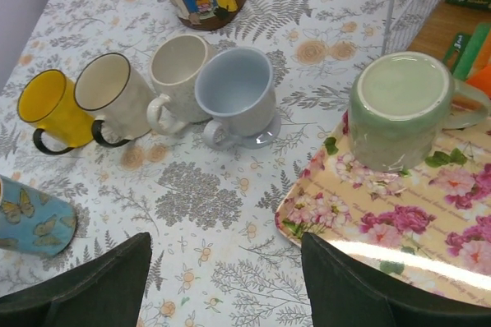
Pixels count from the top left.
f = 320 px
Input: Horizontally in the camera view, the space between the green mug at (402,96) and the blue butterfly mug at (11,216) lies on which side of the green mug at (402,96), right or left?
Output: Left
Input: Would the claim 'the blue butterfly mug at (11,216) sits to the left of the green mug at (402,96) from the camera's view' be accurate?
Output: Yes
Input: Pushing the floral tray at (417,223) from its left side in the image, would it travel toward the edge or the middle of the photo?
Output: The edge
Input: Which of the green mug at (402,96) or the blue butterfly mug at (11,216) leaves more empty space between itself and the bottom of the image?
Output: The green mug
